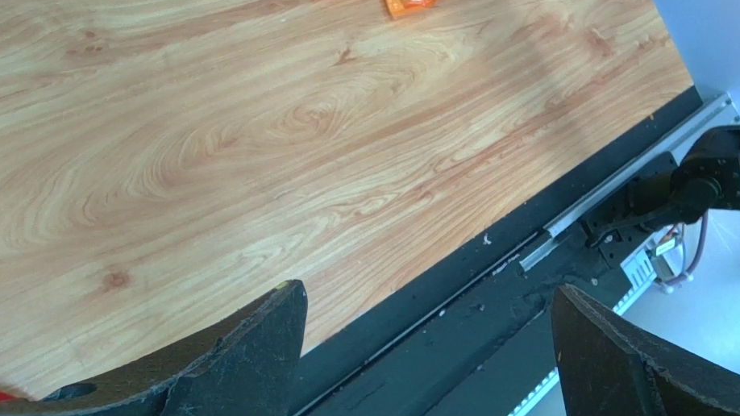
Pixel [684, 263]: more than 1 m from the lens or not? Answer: no
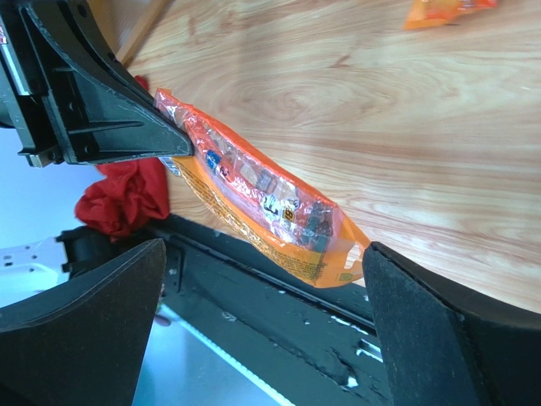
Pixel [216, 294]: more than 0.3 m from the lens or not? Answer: yes
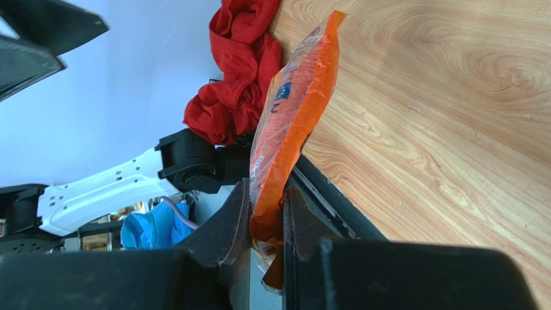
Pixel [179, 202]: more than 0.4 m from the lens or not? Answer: yes
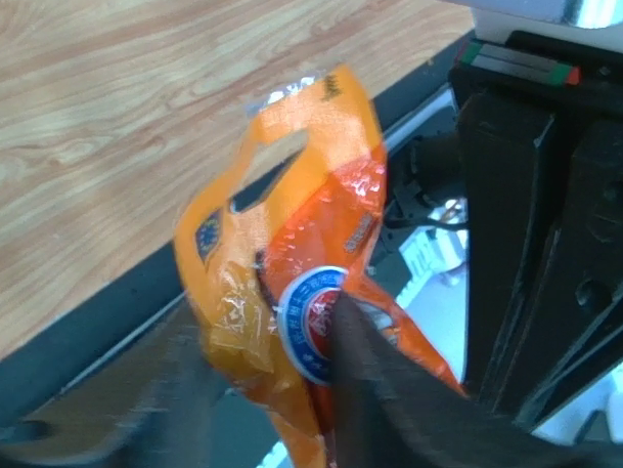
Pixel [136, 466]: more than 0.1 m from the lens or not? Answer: no
